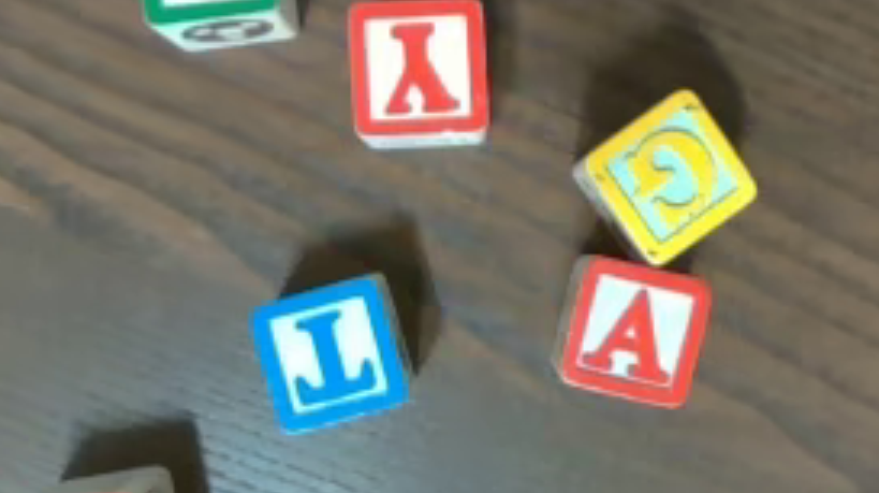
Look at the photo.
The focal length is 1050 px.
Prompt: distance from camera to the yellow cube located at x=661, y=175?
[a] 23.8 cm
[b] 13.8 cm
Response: [a]

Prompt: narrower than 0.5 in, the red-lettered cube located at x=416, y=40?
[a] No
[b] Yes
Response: [a]

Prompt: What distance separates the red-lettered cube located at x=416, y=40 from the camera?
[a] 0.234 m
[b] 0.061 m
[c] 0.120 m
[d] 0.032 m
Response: [a]

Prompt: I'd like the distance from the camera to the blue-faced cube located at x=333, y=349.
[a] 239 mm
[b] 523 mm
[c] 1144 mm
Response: [a]

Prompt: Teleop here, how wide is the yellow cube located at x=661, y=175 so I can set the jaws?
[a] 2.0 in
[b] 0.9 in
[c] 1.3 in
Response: [c]

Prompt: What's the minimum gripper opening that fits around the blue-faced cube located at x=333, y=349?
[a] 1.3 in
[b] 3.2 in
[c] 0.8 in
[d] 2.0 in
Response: [a]

